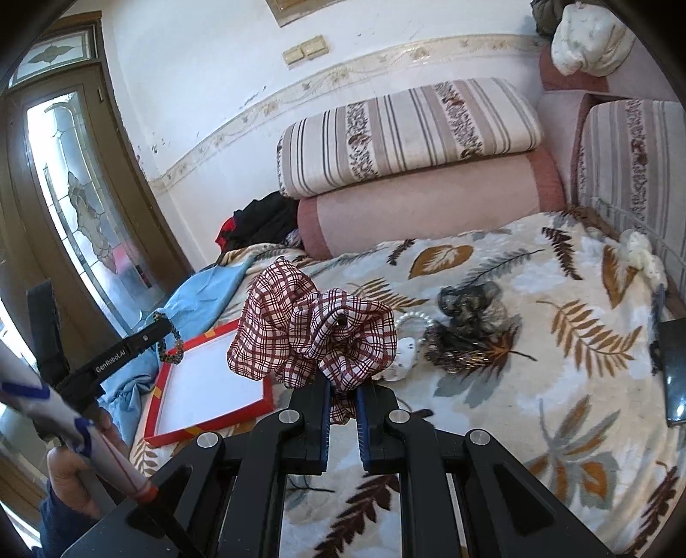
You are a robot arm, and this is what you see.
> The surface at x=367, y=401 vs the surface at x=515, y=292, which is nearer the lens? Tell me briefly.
It looks like the surface at x=367, y=401 is nearer.
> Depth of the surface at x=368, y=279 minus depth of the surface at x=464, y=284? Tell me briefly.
I'd say 0.132 m.
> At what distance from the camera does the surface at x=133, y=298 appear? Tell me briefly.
Around 1.018 m.
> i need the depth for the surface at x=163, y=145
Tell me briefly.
Estimated at 1.009 m.
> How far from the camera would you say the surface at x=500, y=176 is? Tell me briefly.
Its depth is about 0.527 m.
